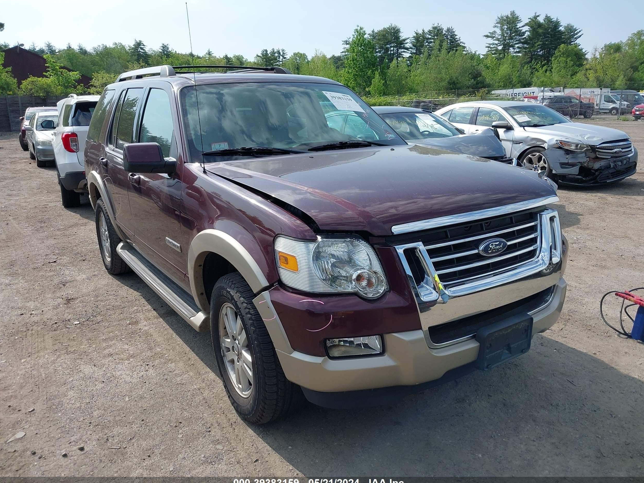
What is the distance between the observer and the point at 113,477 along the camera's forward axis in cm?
262

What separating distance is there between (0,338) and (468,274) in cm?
383

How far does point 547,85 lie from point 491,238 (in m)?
73.4

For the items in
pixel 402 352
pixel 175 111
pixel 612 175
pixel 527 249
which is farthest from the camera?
pixel 612 175

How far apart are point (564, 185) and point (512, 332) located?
871cm

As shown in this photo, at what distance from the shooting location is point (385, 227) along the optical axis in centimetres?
237

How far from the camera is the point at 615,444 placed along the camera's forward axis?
2767 millimetres

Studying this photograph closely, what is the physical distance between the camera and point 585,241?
21.2ft

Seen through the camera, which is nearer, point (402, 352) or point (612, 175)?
point (402, 352)

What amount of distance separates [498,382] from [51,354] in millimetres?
3292

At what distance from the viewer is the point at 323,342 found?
235cm

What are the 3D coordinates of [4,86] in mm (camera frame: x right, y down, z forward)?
(-27390, -13355, 44306)

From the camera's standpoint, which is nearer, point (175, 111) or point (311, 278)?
point (311, 278)

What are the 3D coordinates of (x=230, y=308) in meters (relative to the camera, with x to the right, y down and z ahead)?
(-0.53, 0.38, 2.95)

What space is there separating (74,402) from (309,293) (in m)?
1.96

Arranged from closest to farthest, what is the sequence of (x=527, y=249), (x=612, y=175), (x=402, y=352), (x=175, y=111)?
(x=402, y=352), (x=527, y=249), (x=175, y=111), (x=612, y=175)

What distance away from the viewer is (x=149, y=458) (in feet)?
9.02

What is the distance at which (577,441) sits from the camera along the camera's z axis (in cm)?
280

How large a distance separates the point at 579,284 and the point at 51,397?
466 centimetres

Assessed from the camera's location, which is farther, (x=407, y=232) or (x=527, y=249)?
(x=527, y=249)

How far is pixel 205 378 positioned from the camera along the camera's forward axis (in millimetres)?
3543

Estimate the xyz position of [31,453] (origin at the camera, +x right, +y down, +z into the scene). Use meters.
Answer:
(-1.59, 1.16, 2.81)

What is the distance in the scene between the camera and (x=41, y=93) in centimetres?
4233
